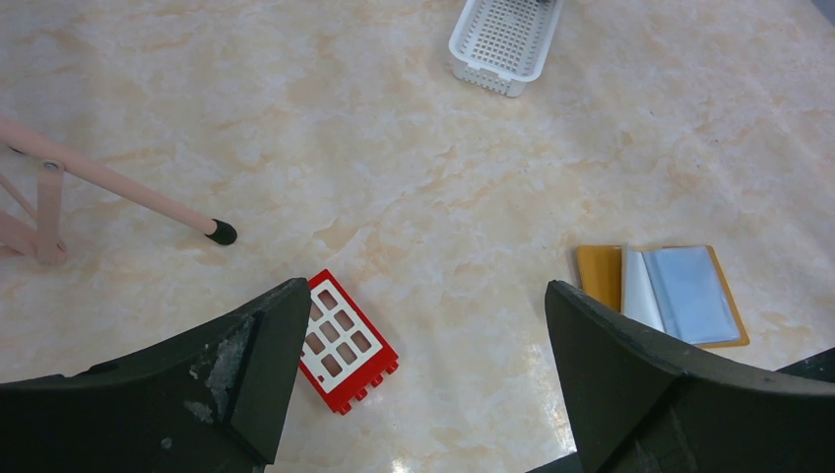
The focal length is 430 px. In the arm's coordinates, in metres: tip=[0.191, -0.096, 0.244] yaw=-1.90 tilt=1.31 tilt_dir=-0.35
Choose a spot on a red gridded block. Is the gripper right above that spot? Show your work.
Red gridded block: pixel (349, 355)
Where the gripper would land: (394, 377)
Gap right in the picture ≈ -0.038 m
Gap up in the picture ≈ 0.011 m
Picture right, in the arm's axes = (cos(yaw), sin(yaw)) = (cos(-1.90), sin(-1.90)) = (-0.323, -0.946)
Picture up, in the arm's axes = (-sin(yaw), cos(yaw)) = (0.946, -0.323)
Move = gap right × picture right + gap up × picture up = -0.038 × (-0.323, -0.946) + 0.011 × (0.946, -0.323) = (0.023, 0.032) m
New position = tip + move = (0.191, -0.096) + (0.023, 0.032) = (0.214, -0.064) m
Distance to move = √(0.023² + 0.032²) = 0.039 m
Lined up (within 0.02 m)? 0.039 ≥ 0.02, so no
